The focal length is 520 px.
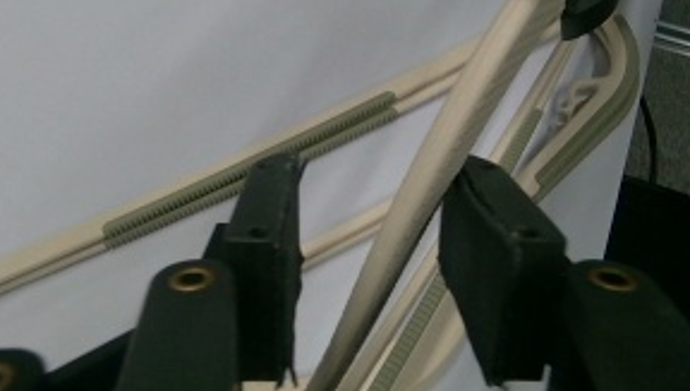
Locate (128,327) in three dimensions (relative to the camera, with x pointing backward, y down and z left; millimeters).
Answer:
(-210, 53, 88)

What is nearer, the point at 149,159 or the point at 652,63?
the point at 149,159

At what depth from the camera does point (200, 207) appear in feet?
0.772

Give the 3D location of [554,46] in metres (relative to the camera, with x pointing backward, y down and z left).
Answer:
(-0.283, -0.081, -0.114)

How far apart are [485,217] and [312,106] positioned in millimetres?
191

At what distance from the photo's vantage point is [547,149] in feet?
0.819

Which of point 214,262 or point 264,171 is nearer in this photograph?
point 214,262

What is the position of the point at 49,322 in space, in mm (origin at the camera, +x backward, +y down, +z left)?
(-210, 52, 122)

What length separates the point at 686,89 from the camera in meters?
1.097

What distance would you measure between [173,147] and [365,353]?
0.135 meters

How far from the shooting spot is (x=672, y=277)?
0.353 metres

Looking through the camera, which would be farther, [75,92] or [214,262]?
[75,92]

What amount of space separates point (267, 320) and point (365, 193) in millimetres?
162

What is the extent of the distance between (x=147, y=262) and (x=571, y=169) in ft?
0.640

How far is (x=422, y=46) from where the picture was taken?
0.935 ft

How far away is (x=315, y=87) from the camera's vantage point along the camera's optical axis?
0.889ft

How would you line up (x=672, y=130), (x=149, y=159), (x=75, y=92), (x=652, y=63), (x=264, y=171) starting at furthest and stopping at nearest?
(x=652, y=63) → (x=672, y=130) → (x=75, y=92) → (x=149, y=159) → (x=264, y=171)

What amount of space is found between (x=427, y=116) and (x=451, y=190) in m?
0.170

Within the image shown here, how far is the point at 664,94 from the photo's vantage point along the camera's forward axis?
109.4cm

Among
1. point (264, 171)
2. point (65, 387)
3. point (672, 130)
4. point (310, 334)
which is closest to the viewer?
point (65, 387)

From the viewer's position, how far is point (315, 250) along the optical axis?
225 mm

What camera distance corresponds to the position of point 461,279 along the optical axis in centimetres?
9.5

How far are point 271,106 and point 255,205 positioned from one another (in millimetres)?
184
